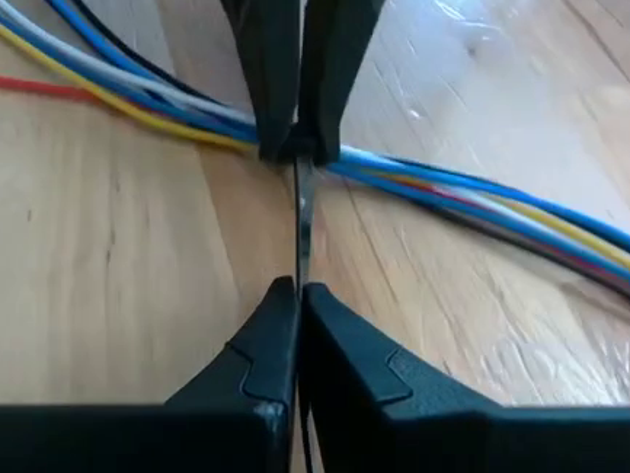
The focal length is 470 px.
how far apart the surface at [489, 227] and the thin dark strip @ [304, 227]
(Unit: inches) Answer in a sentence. The Euclidean distance from the surface at [489, 227] to the thin dark strip @ [304, 227] measures 2.2 inches.
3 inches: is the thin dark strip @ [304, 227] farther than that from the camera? Yep
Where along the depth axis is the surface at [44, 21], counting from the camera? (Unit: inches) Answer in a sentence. The surface at [44, 21] sits 5.0 inches from the camera.
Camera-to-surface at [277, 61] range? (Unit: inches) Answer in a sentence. The depth of the surface at [277, 61] is 4.2 inches.
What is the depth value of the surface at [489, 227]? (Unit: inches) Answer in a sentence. The range from the camera to the surface at [489, 227] is 5.6 inches.
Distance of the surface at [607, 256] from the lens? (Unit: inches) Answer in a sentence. The distance from the camera to the surface at [607, 256] is 5.8 inches.
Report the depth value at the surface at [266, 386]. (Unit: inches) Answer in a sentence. The surface at [266, 386] lies at roughly 2.4 inches from the camera.
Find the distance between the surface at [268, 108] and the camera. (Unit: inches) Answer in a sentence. The z-distance from the camera to the surface at [268, 108] is 4.3 inches.
